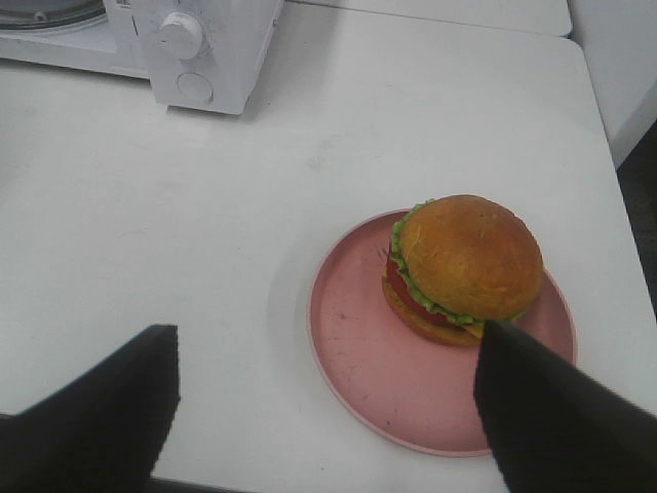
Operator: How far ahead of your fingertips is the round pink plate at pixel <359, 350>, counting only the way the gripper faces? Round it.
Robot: 25 centimeters
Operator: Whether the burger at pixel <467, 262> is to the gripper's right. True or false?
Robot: True
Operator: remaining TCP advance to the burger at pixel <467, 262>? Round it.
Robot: 22 centimeters
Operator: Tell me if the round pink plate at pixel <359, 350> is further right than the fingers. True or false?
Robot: True
